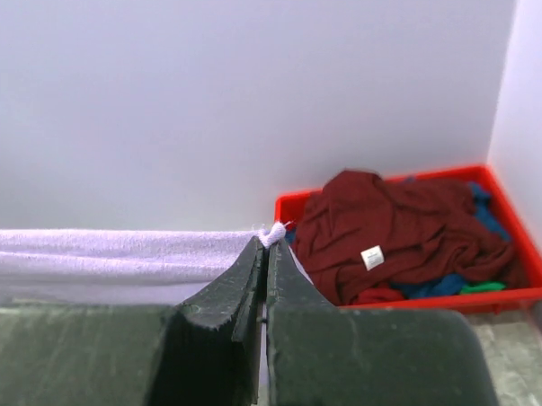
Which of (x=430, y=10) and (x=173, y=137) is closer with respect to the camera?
(x=430, y=10)

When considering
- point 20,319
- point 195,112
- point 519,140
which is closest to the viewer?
point 20,319

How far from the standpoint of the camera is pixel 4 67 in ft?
2.009

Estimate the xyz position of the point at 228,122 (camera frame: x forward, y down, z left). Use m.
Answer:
(0.659, -0.150, 0.078)

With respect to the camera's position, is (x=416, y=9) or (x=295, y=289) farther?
(x=416, y=9)

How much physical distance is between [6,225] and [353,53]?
0.920m

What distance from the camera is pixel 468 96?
1.952 feet

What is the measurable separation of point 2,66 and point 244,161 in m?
0.446

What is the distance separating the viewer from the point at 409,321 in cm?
3.2

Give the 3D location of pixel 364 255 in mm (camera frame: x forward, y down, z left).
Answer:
(575, 86, -153)

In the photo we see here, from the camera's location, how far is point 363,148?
26.90 inches

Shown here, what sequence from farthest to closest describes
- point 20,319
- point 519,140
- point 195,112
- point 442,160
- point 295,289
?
point 442,160
point 195,112
point 519,140
point 295,289
point 20,319

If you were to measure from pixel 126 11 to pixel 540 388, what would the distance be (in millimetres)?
815

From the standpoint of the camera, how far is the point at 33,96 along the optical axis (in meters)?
0.646

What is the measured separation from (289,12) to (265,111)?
0.565ft

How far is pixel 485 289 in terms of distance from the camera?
0.527 metres

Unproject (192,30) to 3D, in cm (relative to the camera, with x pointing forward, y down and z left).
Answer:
(55.1, -26.9, 12.2)

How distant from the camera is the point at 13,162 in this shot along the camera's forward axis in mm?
754

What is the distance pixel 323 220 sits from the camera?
66.7 cm

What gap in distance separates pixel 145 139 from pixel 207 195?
17.7 cm

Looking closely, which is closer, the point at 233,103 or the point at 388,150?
the point at 233,103

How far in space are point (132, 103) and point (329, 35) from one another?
0.365 m

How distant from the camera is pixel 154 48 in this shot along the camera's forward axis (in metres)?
0.573
